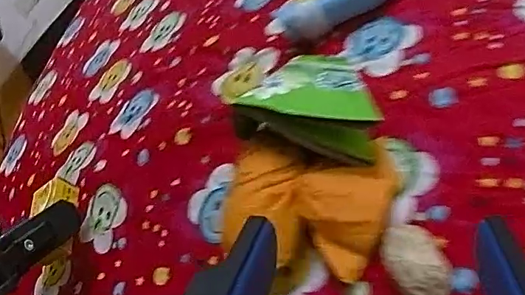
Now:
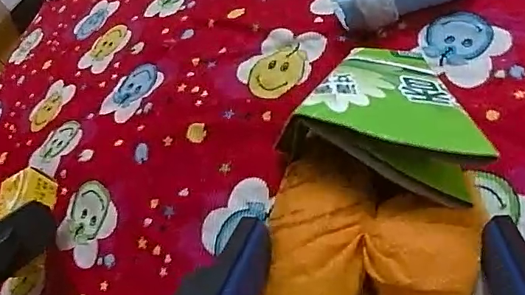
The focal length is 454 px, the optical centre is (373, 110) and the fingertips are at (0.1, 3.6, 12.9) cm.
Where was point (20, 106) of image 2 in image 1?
[42, 137]
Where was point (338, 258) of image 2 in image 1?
[278, 204]
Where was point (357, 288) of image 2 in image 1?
[295, 230]
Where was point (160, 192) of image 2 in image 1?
[158, 185]
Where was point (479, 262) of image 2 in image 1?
[380, 201]
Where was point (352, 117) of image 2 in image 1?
[272, 101]
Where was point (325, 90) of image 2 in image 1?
[260, 86]
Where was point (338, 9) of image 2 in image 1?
[285, 27]
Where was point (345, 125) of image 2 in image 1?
[265, 106]
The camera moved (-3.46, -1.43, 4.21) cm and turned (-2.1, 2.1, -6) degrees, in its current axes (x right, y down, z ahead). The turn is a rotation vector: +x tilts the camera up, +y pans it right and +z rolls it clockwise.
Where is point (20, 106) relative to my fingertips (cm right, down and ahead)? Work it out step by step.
Same point in image 1: (42, 137)
Lens distortion: significant, but it mostly cancels in the depth
Without the rotation = (42, 137) rotated by (2.1, -2.1, 6) degrees = (16, 84)
Shift in y = 84 - 106 = -22 px
Pixels from centre = 84 - 110 = -26 px
Depth = (focal length · move down - pixels from centre · move ahead) / shift = (454 · (-1.43) - (-26) · 4.21) / (-22) = (-649.22 - (-109.46)) / (-22) = -539.76 / (-22) = 24.5 cm
Right of the camera ≈ -24.6 cm
Down from the camera ≈ -0.3 cm
From the fingertips = (right, down, depth) - fingertips = (-24.6, -0.3, 24.5) - (0.1, 3.6, 12.9) = (-24.7, -3.9, 11.6) cm
Would the fingertips close on that exact spot? no
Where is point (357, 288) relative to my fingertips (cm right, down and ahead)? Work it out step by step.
Same point in image 1: (295, 230)
Lens distortion: small
Without the rotation = (295, 230) rotated by (2.1, -2.1, 6) degrees = (267, 204)
Shift in x = 267 - 357 = -90 px
Pixels from centre = 267 - 373 = -106 px
Depth = (focal length · move right - pixels from centre · move ahead) / shift = (454 · (-3.46) - (-106) · 4.21) / (-90) = (-1570.84 - (-446.26)) / (-90) = -1124.58 / (-90) = 12.5 cm
Right of the camera ≈ -0.5 cm
Down from the camera ≈ 5.1 cm
From the fingertips = (right, down, depth) - fingertips = (-0.5, 5.1, 12.5) - (0.1, 3.6, 12.9) = (-0.6, 1.5, -0.4) cm
Would the fingertips close on that exact spot? maybe
